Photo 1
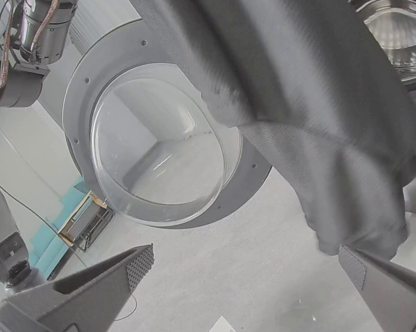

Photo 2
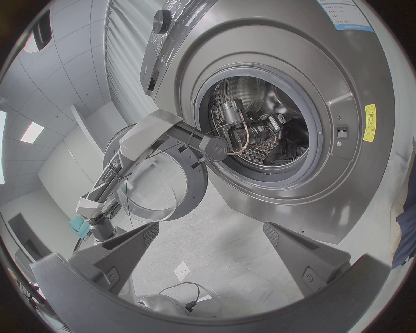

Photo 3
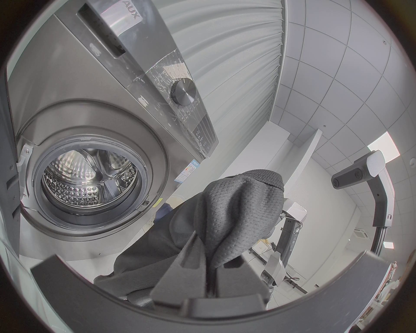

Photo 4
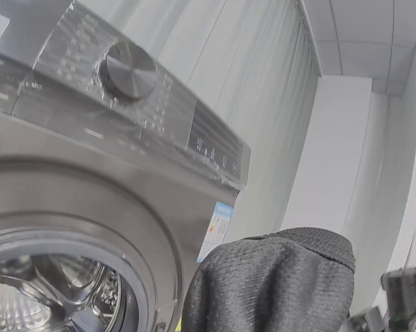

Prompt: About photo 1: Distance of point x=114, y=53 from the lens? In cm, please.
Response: approximately 30.4 cm

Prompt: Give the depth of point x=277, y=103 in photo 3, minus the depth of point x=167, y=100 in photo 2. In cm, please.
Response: 176.5 cm

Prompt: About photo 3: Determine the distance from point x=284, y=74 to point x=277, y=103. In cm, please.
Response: approximately 75.5 cm

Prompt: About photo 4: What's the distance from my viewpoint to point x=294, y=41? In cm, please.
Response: approximately 195.3 cm

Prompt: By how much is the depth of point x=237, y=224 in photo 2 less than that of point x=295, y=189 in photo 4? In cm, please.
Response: 179.3 cm

